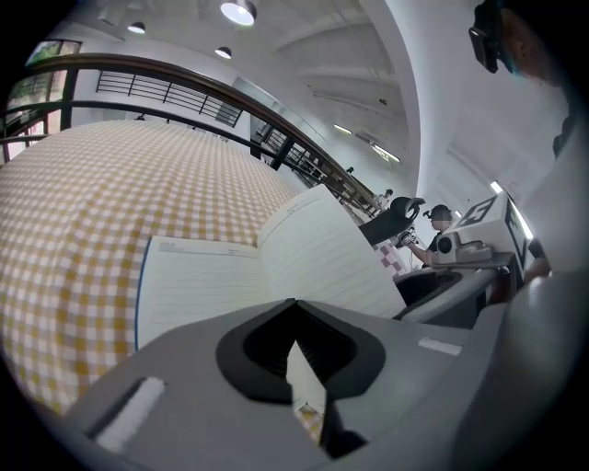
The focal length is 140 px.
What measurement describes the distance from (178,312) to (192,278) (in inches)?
1.59

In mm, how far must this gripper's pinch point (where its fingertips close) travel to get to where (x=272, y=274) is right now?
96

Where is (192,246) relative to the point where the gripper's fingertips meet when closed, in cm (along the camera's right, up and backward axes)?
(-13.5, 3.4, -4.2)

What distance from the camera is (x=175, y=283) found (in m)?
0.113

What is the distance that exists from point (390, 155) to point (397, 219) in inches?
233.61

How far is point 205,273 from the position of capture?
0.466ft

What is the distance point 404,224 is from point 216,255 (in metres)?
0.853

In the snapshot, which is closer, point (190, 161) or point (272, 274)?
point (272, 274)

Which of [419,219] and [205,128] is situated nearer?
[205,128]

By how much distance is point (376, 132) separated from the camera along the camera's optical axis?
14.120 feet

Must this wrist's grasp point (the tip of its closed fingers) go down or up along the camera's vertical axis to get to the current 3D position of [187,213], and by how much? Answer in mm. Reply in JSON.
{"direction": "up", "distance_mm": 81}

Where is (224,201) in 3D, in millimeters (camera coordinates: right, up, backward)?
(-135, 61, -250)

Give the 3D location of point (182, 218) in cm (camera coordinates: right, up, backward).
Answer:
(-16.0, 2.0, -16.9)

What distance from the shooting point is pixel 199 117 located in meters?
4.151

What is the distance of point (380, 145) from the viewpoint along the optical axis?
15.668ft

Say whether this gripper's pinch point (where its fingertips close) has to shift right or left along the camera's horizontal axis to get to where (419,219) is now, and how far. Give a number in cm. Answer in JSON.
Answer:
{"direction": "right", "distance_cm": 526.3}

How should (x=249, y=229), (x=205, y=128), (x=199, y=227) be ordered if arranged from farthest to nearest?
(x=205, y=128)
(x=249, y=229)
(x=199, y=227)

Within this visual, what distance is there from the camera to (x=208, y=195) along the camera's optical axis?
23.4 centimetres

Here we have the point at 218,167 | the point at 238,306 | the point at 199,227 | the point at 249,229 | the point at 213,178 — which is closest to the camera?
the point at 238,306

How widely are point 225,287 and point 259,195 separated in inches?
10.32

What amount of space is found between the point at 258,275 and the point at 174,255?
0.360 feet

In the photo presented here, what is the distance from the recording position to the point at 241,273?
0.172 metres

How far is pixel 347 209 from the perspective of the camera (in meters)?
1.392

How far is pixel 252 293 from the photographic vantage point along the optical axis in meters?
0.161

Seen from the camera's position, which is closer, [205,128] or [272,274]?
[272,274]

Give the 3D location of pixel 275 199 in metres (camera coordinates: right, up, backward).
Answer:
(-0.051, 0.096, -0.393)

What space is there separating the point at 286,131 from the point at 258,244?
86.1 centimetres
